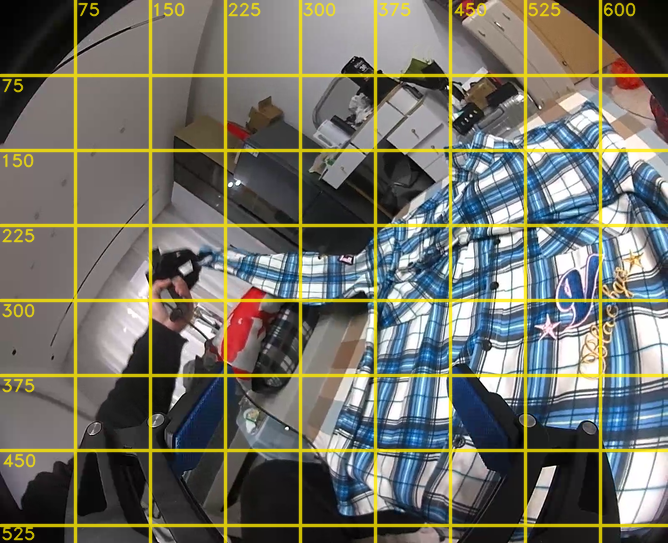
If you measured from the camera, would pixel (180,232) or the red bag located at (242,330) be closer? the red bag located at (242,330)
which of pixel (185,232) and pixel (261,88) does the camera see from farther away pixel (185,232)
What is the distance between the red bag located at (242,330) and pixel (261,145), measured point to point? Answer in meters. 1.62 m
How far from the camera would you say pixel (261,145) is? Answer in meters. 1.58 m
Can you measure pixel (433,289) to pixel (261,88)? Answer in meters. 2.13 m
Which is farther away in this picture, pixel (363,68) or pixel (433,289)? pixel (363,68)
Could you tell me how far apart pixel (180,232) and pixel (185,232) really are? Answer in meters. 0.05 m
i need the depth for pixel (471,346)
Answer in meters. 0.21 m
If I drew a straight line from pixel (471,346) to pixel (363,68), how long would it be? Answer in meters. 1.42 m
